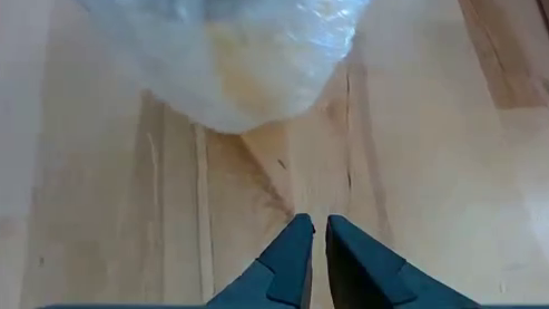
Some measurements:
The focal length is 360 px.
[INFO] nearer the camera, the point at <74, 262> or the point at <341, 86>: point at <74, 262>
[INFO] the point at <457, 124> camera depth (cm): 20.5
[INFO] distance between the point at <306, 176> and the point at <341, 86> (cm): 5.8
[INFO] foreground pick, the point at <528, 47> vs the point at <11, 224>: point at <11, 224>
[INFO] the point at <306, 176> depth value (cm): 18.9
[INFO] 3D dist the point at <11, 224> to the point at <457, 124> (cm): 23.7
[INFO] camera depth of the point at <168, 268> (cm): 17.0
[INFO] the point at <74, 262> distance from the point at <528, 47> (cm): 28.9
